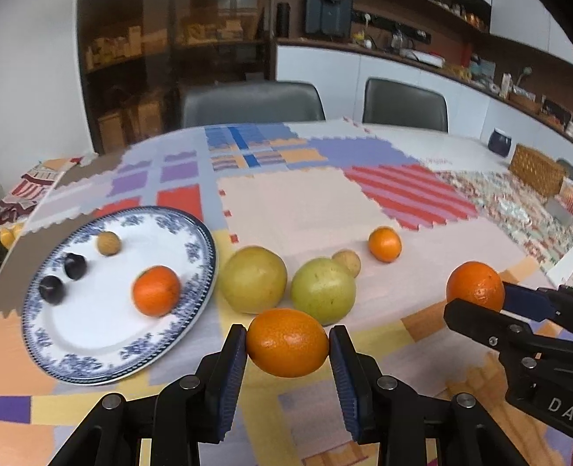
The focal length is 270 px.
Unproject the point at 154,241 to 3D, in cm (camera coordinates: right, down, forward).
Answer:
(-13.9, 0.6, 26.0)

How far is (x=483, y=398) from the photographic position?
0.14 m

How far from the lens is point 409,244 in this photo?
0.28 meters

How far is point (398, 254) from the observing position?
243mm

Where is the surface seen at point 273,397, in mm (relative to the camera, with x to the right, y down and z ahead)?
(-8, 104, 149)

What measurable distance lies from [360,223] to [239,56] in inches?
46.26

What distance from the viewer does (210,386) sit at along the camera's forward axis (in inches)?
2.73

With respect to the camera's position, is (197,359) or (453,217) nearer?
(197,359)

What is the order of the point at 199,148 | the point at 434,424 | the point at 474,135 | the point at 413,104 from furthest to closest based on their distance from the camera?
the point at 474,135, the point at 413,104, the point at 199,148, the point at 434,424

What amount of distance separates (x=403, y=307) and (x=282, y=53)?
3.534 feet

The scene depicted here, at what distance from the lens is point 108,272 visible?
0.734ft

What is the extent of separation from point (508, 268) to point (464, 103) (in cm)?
163.1

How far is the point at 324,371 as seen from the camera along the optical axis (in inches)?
6.47

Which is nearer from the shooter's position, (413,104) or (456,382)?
(456,382)

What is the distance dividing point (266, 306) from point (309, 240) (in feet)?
0.35

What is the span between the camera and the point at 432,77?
3.795 ft

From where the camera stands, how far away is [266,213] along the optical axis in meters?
0.31
